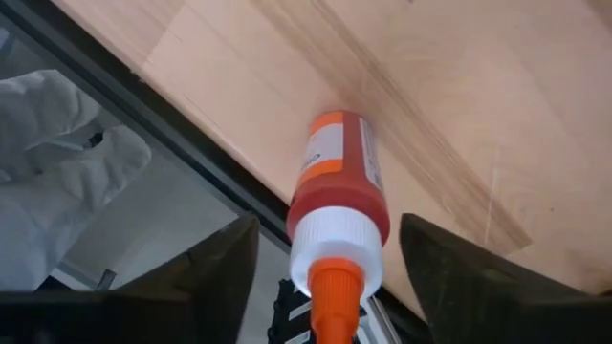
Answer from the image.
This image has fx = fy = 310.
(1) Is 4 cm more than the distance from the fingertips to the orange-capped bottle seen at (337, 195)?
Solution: yes
